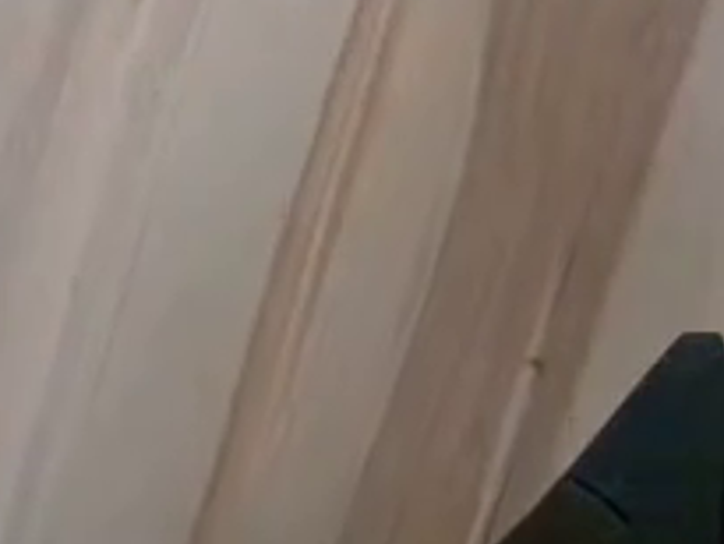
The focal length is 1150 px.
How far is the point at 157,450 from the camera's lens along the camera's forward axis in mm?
255

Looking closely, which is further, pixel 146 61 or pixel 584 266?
pixel 146 61

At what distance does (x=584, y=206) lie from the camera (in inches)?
8.92

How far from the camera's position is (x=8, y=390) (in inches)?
10.42

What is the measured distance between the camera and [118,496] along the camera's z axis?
0.848 ft

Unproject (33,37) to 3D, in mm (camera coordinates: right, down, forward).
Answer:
(-67, -50, 260)

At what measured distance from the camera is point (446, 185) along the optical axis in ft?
0.770

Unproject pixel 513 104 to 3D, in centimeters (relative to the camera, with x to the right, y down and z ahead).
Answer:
(3.1, -3.4, 23.0)

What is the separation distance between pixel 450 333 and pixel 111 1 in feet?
0.328

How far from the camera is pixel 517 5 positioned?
0.229 metres

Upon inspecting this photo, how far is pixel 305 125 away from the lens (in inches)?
9.57

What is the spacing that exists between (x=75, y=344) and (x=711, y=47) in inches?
5.72

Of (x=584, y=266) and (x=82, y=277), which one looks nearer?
(x=584, y=266)

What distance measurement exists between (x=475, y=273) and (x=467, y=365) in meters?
0.019

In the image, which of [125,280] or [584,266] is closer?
[584,266]

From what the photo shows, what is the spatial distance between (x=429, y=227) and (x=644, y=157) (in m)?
0.046

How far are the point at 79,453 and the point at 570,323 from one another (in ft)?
0.349

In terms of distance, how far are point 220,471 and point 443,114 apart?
0.284 feet

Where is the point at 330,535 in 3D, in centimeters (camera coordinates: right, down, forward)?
(-0.5, 5.3, 24.5)

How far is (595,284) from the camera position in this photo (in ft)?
0.744

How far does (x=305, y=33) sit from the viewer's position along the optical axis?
0.242m
